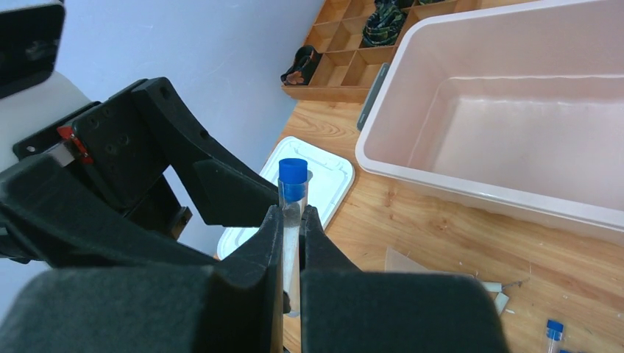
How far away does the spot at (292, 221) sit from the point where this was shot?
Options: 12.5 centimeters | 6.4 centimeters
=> 12.5 centimeters
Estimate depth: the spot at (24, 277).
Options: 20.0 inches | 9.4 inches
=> 20.0 inches
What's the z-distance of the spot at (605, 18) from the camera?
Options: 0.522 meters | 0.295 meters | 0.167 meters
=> 0.295 meters
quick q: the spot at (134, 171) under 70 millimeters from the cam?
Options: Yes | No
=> No
